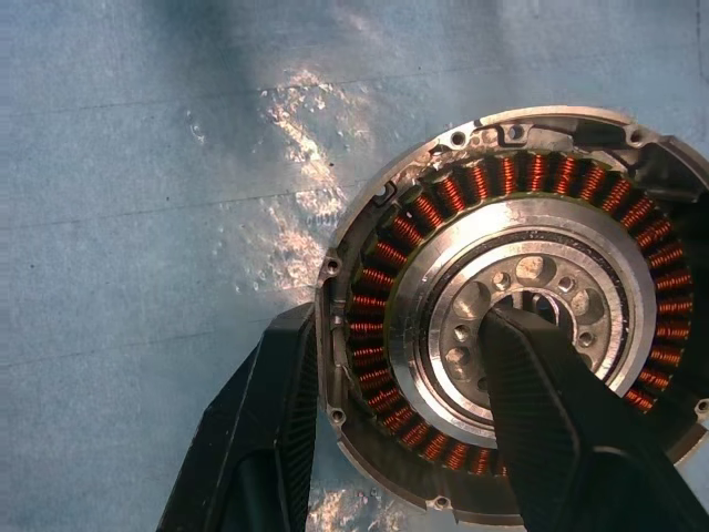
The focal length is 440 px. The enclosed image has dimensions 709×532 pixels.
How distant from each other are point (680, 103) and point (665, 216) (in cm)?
8.7

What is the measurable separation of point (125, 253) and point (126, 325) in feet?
0.067

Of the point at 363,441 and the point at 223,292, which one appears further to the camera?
the point at 223,292

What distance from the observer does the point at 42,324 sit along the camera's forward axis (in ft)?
0.395

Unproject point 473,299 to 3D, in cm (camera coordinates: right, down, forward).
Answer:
(2.9, 0.8, 10.0)

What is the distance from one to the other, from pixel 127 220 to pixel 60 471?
0.237 feet

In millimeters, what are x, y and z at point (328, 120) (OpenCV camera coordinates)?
(-6, -46, 136)

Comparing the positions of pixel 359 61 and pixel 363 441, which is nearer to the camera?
pixel 363 441

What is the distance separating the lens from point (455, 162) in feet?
0.310

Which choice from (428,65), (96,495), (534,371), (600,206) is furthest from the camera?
(428,65)

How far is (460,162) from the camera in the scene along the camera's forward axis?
9.5 centimetres

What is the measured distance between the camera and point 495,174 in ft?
0.313

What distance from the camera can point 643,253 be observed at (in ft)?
0.329

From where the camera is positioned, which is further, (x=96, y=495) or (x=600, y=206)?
(x=96, y=495)

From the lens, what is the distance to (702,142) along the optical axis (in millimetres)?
151

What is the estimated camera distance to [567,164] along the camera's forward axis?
0.095 m

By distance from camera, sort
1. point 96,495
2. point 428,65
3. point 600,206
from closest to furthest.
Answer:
point 600,206
point 96,495
point 428,65

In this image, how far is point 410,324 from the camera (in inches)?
4.02

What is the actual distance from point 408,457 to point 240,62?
0.401ft

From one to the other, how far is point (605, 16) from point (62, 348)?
205mm

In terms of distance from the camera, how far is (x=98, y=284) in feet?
0.403

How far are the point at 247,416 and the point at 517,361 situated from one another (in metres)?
0.050

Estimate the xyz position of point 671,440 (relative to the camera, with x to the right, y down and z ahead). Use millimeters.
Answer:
(76, 41, 101)
